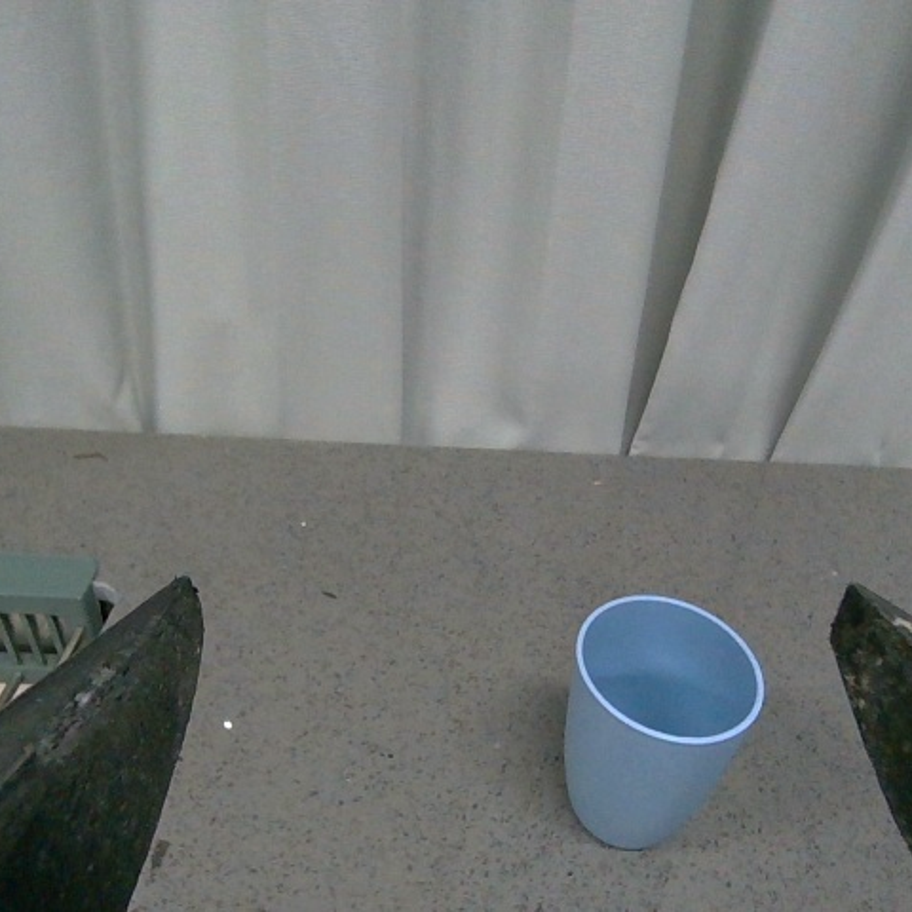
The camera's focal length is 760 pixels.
1. For the fingertips to meet the cup @ <667, 684>, what sideways, vertical and forward/back shift is required?
I can touch the cup @ <667, 684> with my fingertips by moving 10.0 centimetres to the right, 20.8 centimetres down and 18.6 centimetres forward.
